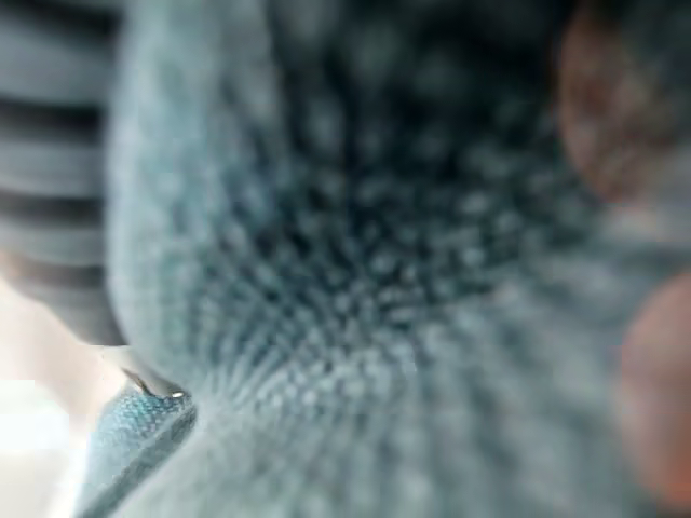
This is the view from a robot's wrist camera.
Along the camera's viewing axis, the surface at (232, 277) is 6.7 cm out.
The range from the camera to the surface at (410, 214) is 6.2 cm.
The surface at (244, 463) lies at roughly 6.3 cm from the camera.
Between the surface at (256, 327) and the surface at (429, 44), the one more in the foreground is the surface at (429, 44).
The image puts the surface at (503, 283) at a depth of 6.3 cm.
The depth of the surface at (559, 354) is 5.6 cm.
